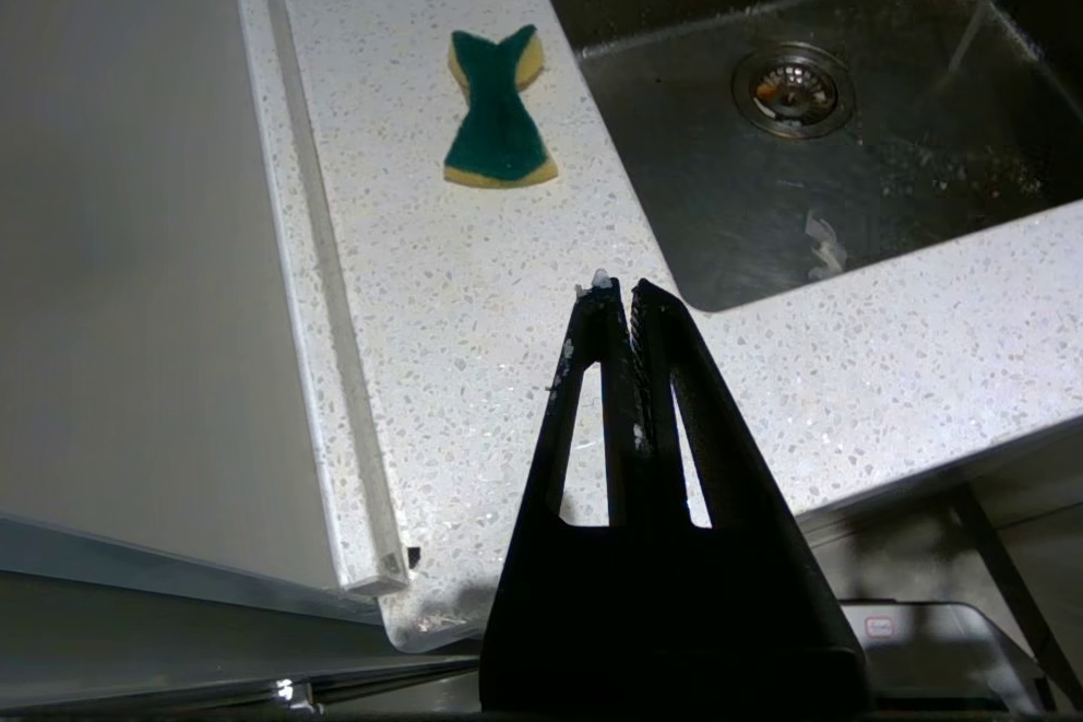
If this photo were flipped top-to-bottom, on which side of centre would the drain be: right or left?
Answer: Right
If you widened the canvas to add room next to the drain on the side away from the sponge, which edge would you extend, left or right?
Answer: Right
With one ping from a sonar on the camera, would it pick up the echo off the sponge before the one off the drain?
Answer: Yes
